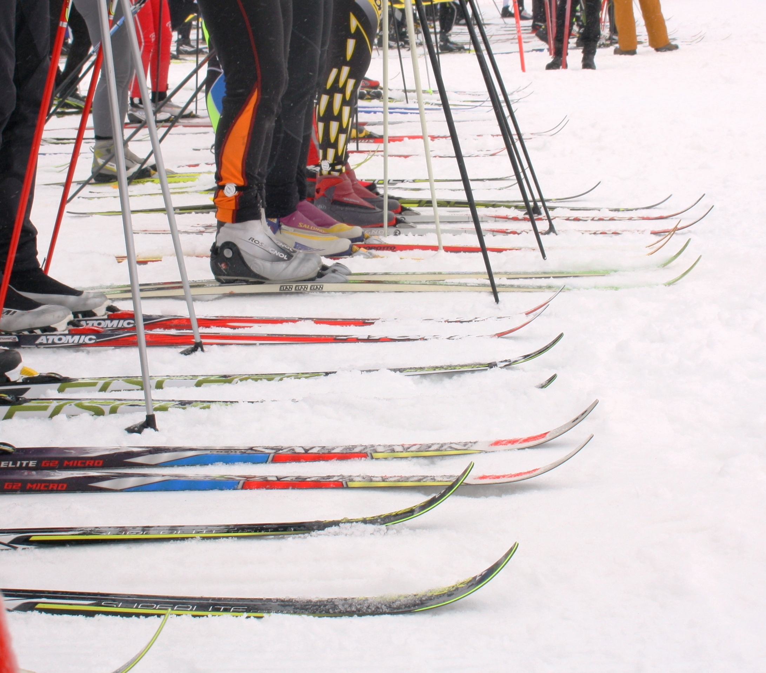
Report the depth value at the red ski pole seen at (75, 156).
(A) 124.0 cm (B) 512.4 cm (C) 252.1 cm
C

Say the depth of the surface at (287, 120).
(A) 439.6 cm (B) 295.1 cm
B

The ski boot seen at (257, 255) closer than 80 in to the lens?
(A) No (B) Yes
A

